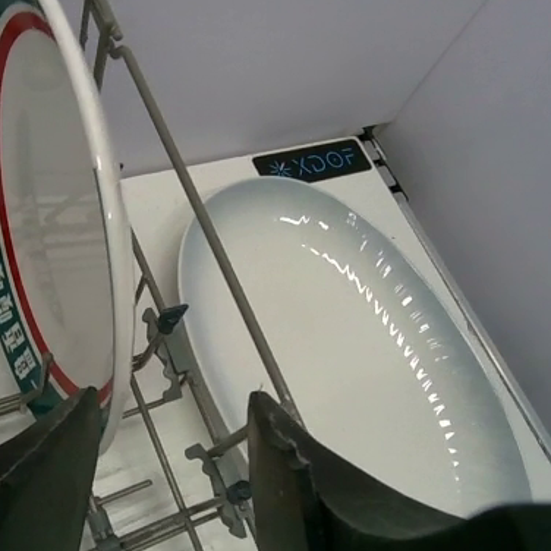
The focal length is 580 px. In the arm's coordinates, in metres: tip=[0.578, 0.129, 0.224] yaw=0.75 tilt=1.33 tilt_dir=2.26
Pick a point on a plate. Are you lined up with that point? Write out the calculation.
Plate: pixel (18, 65)
Where the gripper would land if lowered straight down: (106, 507)
Error right in the image ~ -0.058 m
Error up in the image ~ 0.136 m
Image right, in the arm's axes = (cos(yaw), sin(yaw)) = (cos(0.75), sin(0.75)) = (0.732, 0.682)
Image up, in the arm's axes = (-sin(yaw), cos(yaw)) = (-0.682, 0.732)
Move = error right * image right + error up * image up = -0.058 * (0.732, 0.682) + 0.136 * (-0.682, 0.732) = (-0.135, 0.060) m
Goal = tip + move = (0.578, 0.129) + (-0.135, 0.060) = (0.443, 0.189) m
Distance to move = sqrt((-0.135)**2 + 0.060**2) = 0.148 m
Lined up (within 0.02 m)? 0.148 >= 0.02, so no
